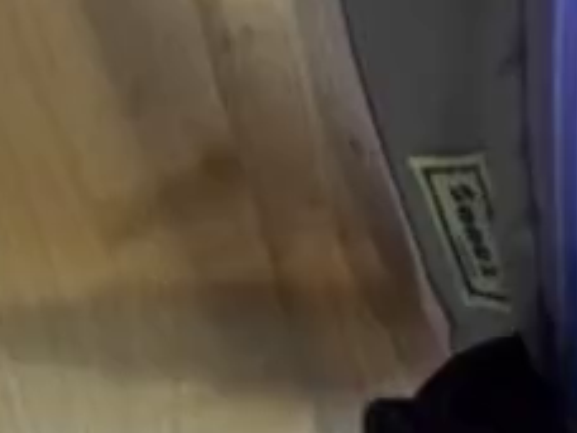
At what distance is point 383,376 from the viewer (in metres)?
0.27

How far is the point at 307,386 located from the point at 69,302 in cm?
7.5

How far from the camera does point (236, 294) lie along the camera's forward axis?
0.28 m

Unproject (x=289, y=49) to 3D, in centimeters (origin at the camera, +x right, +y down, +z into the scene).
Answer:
(0.1, -5.1, 29.0)

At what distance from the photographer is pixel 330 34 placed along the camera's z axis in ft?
0.95

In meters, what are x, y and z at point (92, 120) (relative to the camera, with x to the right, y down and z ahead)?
(-0.059, -0.029, 0.289)

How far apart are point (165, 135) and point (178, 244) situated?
0.03 meters

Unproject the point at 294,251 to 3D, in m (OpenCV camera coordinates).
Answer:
(0.002, 0.011, 0.278)

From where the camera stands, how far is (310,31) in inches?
11.46

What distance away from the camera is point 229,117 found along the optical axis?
28.7 centimetres

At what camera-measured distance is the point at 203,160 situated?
0.934 ft

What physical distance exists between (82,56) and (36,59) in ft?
0.04

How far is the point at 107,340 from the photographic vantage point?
27.6cm

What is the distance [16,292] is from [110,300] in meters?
0.03

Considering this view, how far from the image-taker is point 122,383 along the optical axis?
0.27 metres

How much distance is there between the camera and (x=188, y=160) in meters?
0.28
